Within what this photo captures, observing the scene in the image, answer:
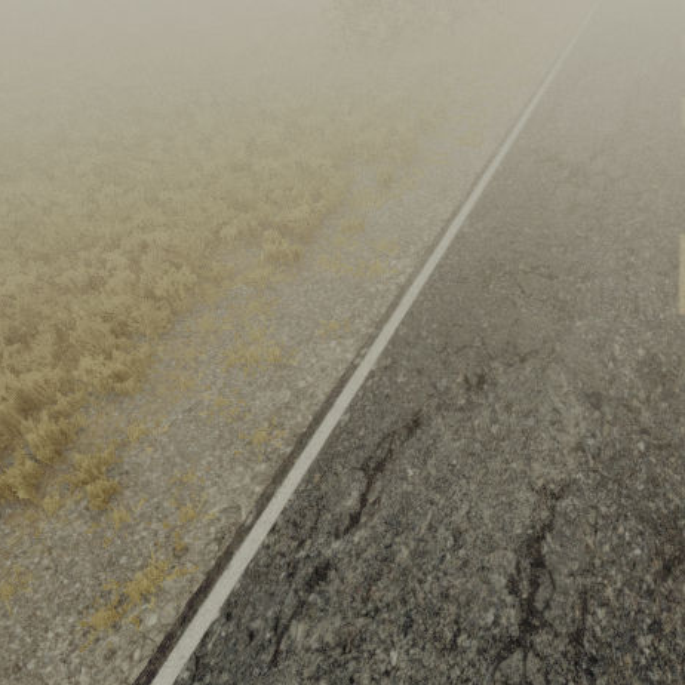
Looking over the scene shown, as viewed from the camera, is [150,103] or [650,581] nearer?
[650,581]

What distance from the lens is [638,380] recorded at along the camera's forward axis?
5.81 m

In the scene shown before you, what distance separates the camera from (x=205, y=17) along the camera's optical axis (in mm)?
23781

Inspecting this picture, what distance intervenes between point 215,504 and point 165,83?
1582 centimetres

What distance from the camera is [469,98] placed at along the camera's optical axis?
13847mm

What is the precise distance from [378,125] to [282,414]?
9.33 metres

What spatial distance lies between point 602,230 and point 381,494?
6264 millimetres

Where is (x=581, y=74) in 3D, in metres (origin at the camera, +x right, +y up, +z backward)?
(7.48, 8.37, -14.46)

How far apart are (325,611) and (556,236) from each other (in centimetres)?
688

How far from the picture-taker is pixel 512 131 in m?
11.7

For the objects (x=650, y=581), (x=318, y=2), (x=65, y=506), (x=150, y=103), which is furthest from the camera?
(x=318, y=2)

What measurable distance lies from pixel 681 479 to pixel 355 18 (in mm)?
17834

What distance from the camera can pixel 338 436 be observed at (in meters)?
5.56

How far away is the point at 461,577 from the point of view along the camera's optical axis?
14.3 ft

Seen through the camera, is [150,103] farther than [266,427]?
Yes

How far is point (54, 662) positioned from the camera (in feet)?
14.0

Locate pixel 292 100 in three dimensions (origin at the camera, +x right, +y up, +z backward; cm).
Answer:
(-154, 752, -1433)

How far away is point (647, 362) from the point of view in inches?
236

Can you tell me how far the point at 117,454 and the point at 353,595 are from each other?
3234 millimetres

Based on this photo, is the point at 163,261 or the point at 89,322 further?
the point at 163,261

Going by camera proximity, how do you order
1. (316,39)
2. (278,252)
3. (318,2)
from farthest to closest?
(318,2), (316,39), (278,252)

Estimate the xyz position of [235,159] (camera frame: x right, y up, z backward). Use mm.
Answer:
(-2540, 4340, -11006)

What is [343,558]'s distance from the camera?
15.0ft
